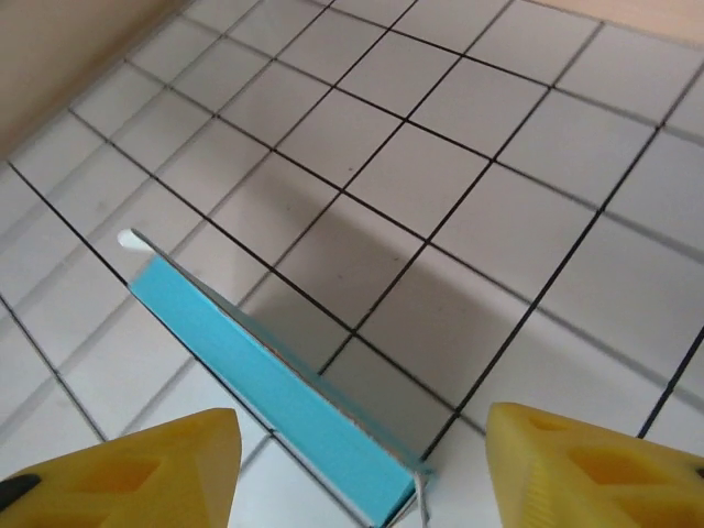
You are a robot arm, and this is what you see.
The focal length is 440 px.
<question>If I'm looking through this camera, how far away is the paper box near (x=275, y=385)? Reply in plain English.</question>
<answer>From where the picture was taken, the paper box near (x=275, y=385) is about 214 millimetres away.</answer>
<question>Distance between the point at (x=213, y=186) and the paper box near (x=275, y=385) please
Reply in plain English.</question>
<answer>The Euclidean distance from the point at (x=213, y=186) to the paper box near (x=275, y=385) measures 301 millimetres.</answer>
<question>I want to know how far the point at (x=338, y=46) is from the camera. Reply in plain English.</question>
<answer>The range from the camera to the point at (x=338, y=46) is 504 millimetres.</answer>
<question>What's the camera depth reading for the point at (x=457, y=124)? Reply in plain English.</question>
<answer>In this image, the depth of the point at (x=457, y=124) is roughly 418 millimetres.</answer>
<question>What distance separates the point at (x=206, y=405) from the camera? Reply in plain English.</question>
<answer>The range from the camera to the point at (x=206, y=405) is 355 millimetres.</answer>
